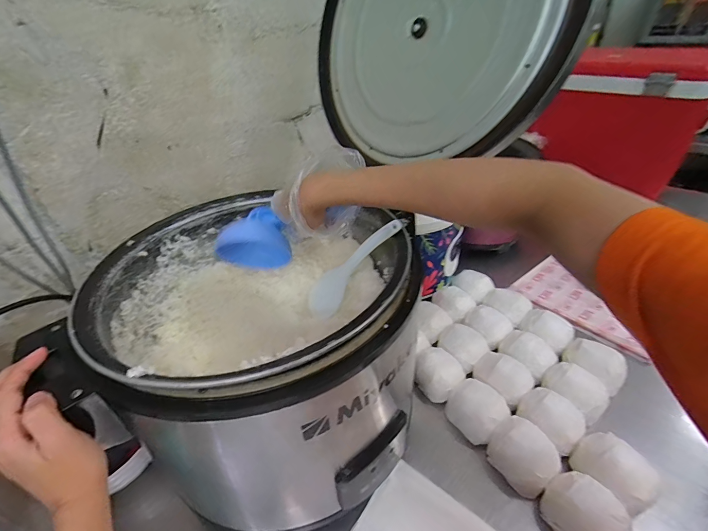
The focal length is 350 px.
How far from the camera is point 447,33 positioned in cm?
40.1

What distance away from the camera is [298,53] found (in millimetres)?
592

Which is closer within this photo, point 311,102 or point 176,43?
point 176,43

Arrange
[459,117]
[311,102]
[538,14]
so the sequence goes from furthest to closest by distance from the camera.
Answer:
[311,102]
[459,117]
[538,14]

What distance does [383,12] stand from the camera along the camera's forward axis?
462 millimetres

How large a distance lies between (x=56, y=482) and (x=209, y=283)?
1.018ft

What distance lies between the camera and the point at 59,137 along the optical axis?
16.46 inches

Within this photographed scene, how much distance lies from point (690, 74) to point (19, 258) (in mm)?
1270

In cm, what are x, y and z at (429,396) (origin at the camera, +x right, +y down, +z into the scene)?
(12.3, 21.3, 56.5)

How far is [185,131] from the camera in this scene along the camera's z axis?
0.51 m

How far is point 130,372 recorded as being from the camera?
10.56 inches

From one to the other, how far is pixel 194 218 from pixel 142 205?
0.08 meters

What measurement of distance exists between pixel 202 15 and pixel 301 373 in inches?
19.55

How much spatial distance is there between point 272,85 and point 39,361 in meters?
0.50

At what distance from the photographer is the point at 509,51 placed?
0.36 metres

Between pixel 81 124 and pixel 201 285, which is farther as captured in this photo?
pixel 201 285

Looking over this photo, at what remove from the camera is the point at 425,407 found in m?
0.57

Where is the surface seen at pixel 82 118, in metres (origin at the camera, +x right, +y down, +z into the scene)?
(-0.332, -0.179, 0.426)

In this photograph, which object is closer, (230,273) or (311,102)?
(230,273)

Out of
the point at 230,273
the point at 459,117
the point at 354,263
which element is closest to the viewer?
the point at 459,117

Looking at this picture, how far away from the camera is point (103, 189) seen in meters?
0.47

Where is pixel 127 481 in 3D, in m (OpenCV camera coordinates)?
(-0.316, 0.302, 0.488)

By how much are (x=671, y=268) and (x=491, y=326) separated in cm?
48.1
